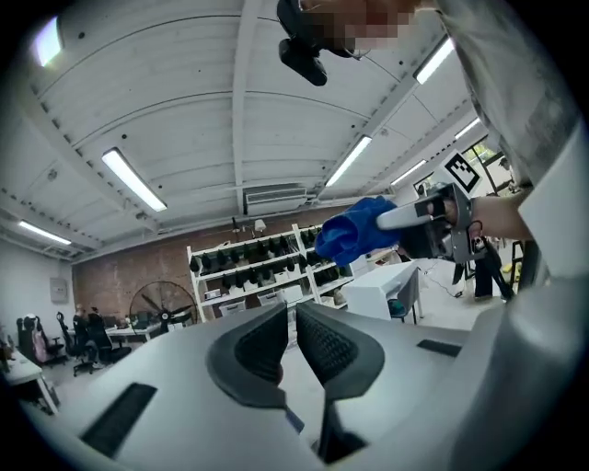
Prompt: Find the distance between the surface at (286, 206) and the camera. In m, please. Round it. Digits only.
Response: 3.2

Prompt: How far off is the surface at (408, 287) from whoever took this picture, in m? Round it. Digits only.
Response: 1.0

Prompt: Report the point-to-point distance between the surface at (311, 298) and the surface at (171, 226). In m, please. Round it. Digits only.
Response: 3.5

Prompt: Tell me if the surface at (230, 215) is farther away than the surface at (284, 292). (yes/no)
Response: Yes

